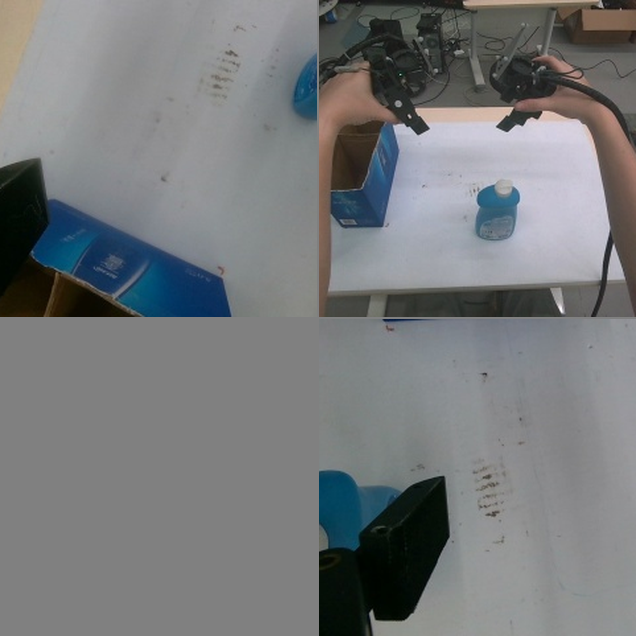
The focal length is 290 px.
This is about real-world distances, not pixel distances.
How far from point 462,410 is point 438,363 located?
7.1cm

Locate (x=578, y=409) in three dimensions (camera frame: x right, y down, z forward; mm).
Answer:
(134, -91, 365)

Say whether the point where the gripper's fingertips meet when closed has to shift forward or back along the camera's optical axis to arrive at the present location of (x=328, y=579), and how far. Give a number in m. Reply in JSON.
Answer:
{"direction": "back", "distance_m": 0.047}

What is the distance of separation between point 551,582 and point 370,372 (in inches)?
13.37

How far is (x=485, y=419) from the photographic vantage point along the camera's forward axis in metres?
0.365

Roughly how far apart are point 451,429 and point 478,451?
4.3 centimetres

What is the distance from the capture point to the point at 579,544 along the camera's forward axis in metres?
0.337

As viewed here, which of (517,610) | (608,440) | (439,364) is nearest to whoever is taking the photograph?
(517,610)

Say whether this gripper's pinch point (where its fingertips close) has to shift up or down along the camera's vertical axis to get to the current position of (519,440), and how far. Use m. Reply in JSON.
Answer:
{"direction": "up", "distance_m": 0.055}

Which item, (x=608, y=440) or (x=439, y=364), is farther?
(x=439, y=364)

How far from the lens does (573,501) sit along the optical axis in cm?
34.5

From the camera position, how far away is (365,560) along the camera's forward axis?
0.232 feet

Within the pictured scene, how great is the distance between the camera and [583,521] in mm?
341

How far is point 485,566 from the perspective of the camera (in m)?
0.336

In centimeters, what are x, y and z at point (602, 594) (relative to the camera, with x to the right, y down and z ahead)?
(15.0, 14.2, 32.6)

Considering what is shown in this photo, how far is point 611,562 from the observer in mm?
331

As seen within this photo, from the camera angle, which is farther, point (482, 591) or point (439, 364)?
point (439, 364)

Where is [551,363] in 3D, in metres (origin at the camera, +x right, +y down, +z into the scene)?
(0.099, -0.155, 0.377)

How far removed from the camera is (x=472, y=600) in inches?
13.00

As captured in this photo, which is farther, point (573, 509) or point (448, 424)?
point (448, 424)

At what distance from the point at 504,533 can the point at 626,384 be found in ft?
0.863

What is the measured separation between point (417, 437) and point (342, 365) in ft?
0.426

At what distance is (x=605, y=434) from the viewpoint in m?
0.358

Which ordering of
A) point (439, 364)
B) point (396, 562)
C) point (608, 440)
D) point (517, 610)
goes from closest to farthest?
point (396, 562), point (517, 610), point (608, 440), point (439, 364)

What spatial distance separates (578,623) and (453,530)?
18.4 cm

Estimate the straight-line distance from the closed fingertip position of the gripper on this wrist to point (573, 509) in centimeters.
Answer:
25.4

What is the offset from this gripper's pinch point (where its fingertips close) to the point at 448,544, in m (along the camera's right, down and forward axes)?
(-0.058, 0.069, 0.233)
